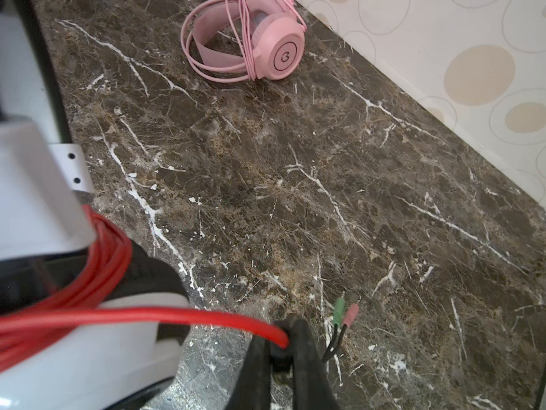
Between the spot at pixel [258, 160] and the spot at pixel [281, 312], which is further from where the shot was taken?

spot at pixel [258, 160]

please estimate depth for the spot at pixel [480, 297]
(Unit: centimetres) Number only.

38.6

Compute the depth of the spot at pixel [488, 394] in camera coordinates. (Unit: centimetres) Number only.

34.2

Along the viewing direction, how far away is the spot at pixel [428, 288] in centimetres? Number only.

38.0

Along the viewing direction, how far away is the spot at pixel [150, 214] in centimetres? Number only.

36.4

